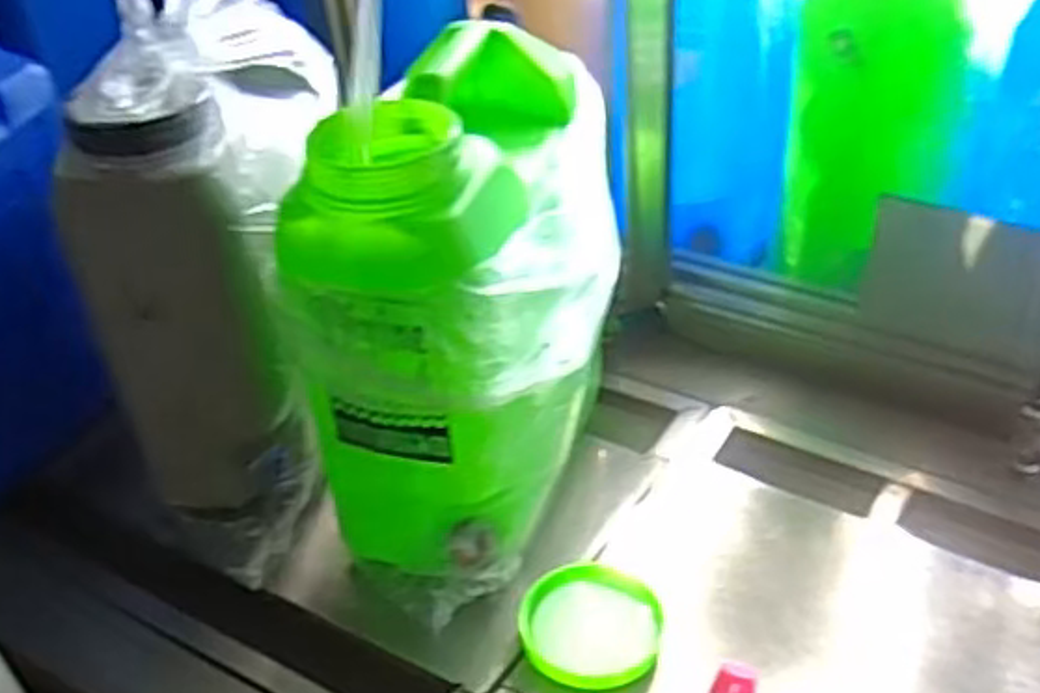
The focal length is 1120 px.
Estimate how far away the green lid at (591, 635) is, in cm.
96.4
